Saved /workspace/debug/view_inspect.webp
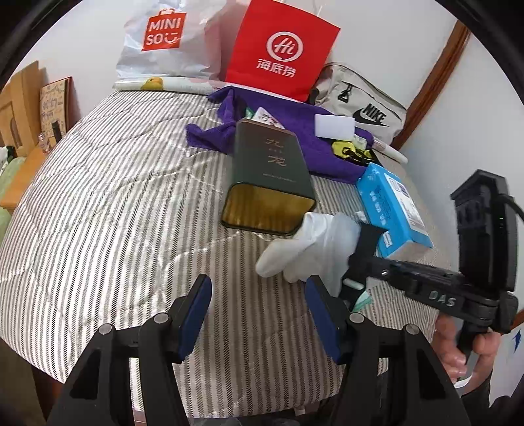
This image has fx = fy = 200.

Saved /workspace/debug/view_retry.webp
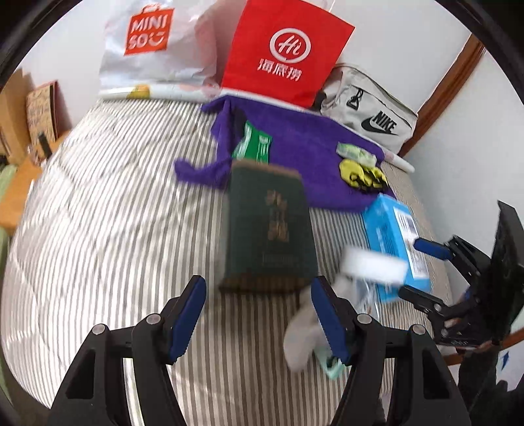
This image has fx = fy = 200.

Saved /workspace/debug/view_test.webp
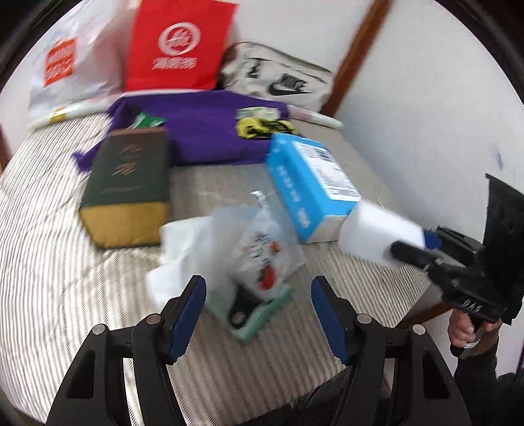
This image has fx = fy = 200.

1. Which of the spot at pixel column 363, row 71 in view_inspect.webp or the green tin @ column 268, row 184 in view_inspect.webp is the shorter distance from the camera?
the green tin @ column 268, row 184 in view_inspect.webp
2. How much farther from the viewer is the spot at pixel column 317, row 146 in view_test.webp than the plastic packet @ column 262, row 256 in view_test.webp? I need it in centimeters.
11.4 centimetres
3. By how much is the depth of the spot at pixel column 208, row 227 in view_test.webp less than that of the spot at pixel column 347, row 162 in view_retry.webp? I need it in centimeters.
18.1 centimetres
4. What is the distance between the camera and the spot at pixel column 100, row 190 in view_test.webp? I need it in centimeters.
11.7 centimetres
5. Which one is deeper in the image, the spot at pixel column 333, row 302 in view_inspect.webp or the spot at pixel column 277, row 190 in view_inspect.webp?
the spot at pixel column 277, row 190 in view_inspect.webp
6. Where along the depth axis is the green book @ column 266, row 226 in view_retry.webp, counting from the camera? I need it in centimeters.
16.1 centimetres
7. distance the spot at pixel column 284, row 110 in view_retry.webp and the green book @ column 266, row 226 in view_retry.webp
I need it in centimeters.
29.2 centimetres
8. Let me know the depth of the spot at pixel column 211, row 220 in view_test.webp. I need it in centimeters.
14.5 centimetres
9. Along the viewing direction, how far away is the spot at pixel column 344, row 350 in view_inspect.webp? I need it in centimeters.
6.1 centimetres
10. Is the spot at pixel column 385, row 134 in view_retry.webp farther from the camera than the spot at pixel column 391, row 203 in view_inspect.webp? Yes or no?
yes
